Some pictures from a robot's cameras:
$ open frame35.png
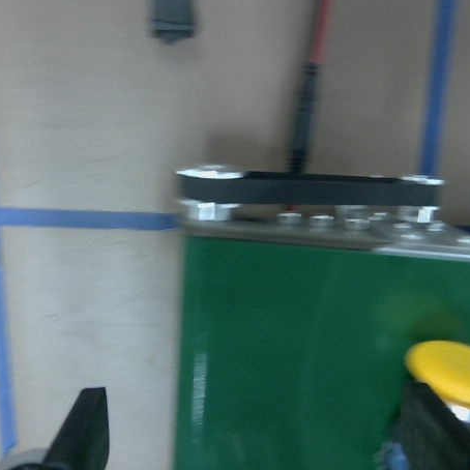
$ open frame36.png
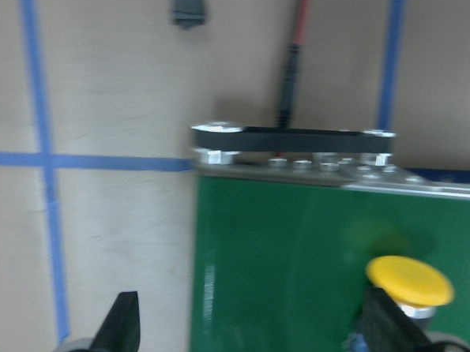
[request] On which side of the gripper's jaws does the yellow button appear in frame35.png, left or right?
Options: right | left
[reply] right
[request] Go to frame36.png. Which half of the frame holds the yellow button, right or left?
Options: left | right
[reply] right
